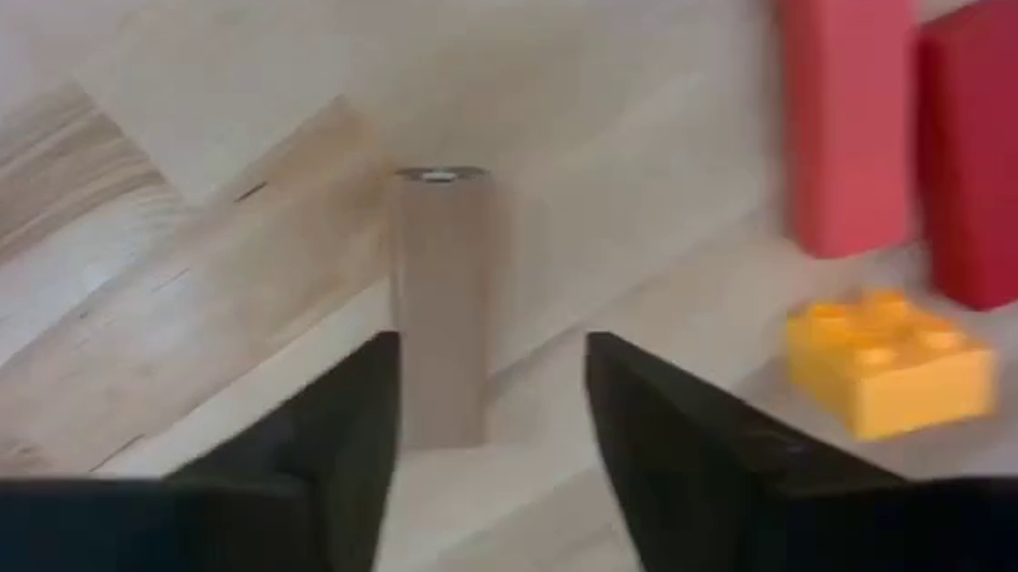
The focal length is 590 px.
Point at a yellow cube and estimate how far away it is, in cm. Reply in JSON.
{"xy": [887, 365], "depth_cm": 14.0}
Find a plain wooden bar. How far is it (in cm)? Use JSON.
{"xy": [443, 194], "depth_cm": 13.8}
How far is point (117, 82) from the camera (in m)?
0.140
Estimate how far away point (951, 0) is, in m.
0.141
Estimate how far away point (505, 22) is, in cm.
13.9
